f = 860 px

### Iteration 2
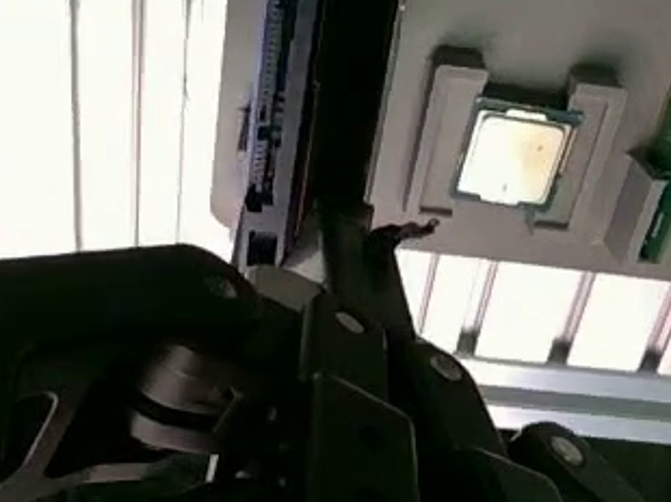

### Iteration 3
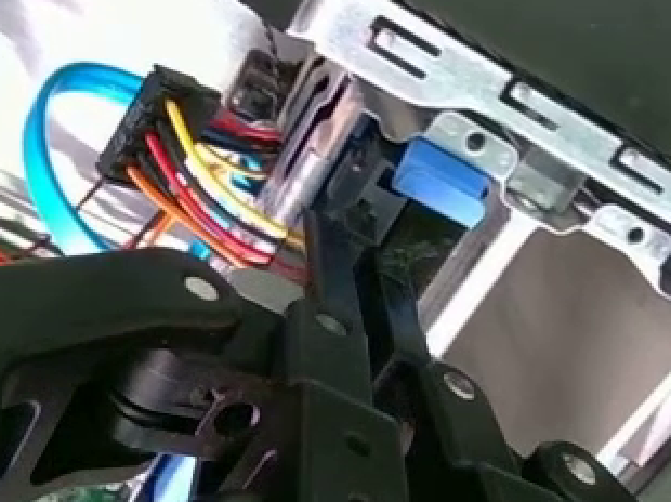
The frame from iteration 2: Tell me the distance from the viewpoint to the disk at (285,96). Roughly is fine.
15 cm

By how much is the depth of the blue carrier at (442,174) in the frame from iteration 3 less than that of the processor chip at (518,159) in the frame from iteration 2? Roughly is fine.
14 cm

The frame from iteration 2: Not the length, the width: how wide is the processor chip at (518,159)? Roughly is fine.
3 cm

